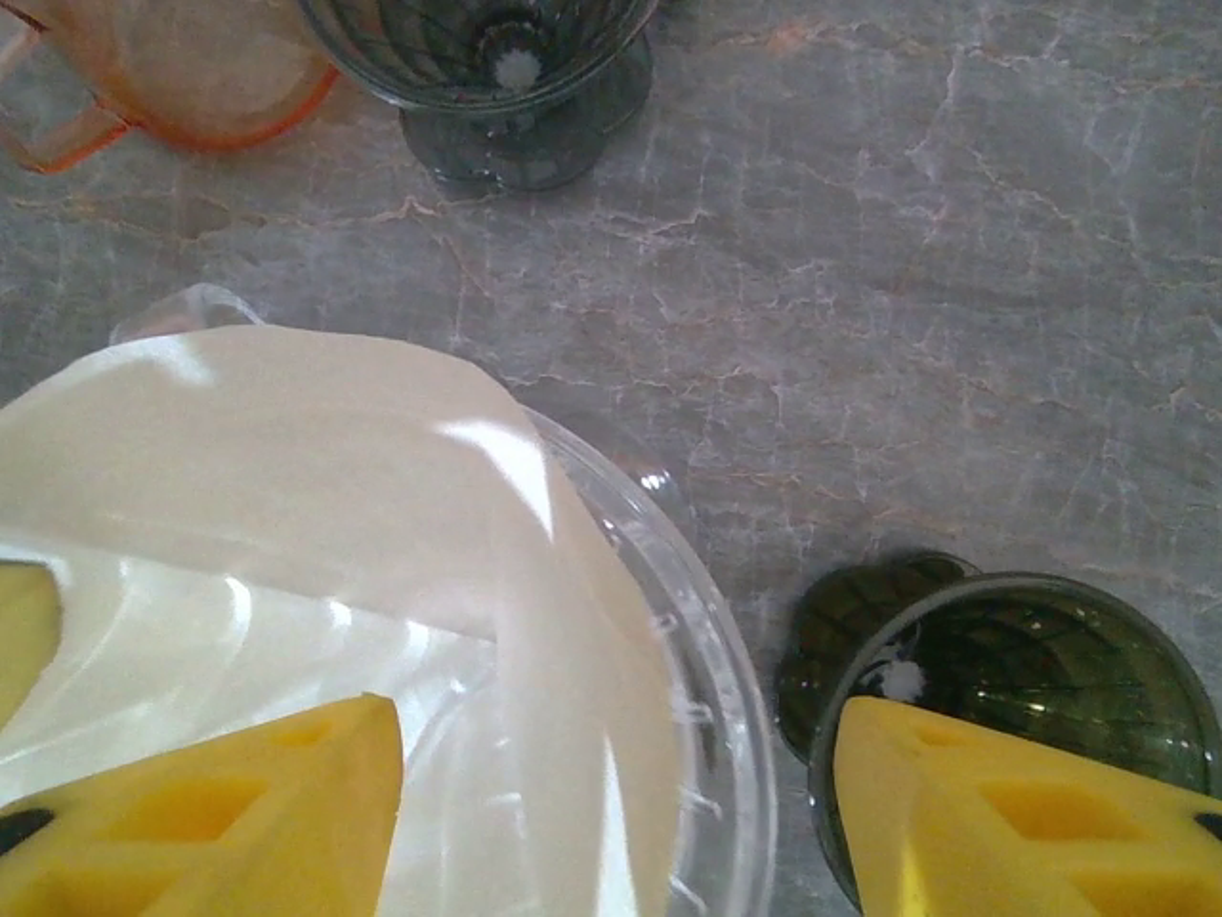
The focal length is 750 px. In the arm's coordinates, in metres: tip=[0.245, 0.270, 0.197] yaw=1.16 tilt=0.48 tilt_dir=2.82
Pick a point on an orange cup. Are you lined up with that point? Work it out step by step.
Orange cup: pixel (191, 67)
Going straight down, the gripper lands at: (643, 561)
Gap right in the picture ≈ -0.168 m
Gap up in the picture ≈ 0.183 m
Picture right, in the arm's axes = (cos(yaw), sin(yaw)) = (cos(1.16), sin(1.16)) = (0.399, 0.917)
Picture up, in the arm's axes = (-sin(yaw), cos(yaw)) = (-0.917, 0.399)
Move = gap right × picture right + gap up × picture up = -0.168 × (0.399, 0.917) + 0.183 × (-0.917, 0.399) = (-0.235, -0.081) m
Target = tip + move = (0.245, 0.270) + (-0.235, -0.081) = (0.010, 0.189) m
Distance to move = √((-0.235)² + (-0.081)²) = 0.249 m
Lined up (within 0.02 m)? 0.249 ≥ 0.02, so no
